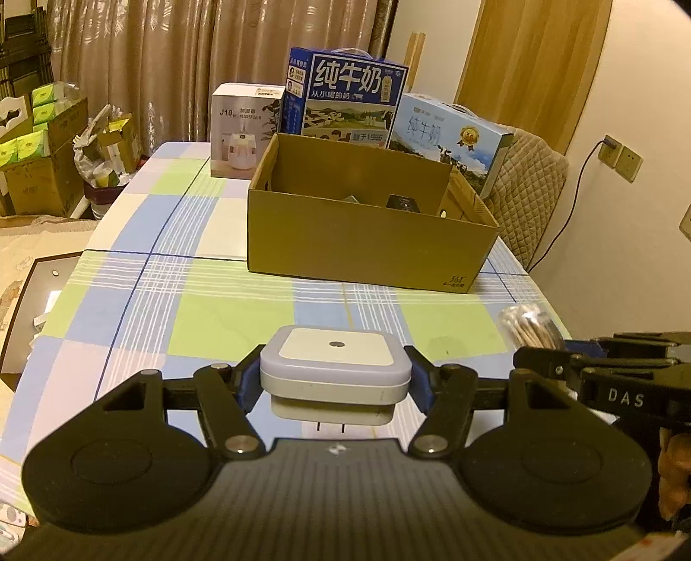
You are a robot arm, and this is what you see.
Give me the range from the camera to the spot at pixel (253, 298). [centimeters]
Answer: 40 centimeters
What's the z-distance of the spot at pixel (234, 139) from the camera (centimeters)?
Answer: 56 centimeters
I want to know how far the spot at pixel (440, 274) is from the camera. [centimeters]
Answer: 45 centimeters
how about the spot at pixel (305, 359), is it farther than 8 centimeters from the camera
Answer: yes
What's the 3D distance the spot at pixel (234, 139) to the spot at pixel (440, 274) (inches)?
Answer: 18 inches
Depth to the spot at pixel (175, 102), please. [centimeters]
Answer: 134 centimeters
